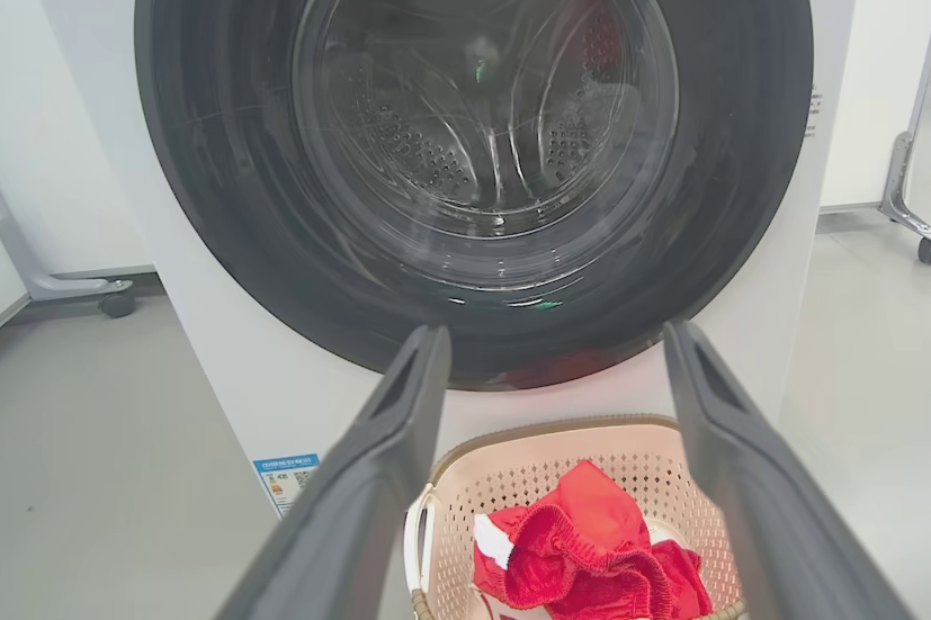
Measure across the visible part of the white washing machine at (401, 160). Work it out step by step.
Real span ≈ 53.5 cm
Edges: (112, 160), (824, 160)
Span in pixels = 824 - 112 = 712 px
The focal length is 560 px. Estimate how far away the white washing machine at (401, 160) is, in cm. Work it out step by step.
Distance = focal length × real span / span in pixels = 560 × 53.5 / 712 = 42.1 cm
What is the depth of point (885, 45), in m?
0.981
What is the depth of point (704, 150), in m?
0.411
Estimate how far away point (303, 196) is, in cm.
41.5
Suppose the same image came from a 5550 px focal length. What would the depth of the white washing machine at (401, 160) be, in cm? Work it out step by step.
Distance = focal length × real span / span in pixels = 5550 × 53.5 / 712 = 417.0 cm
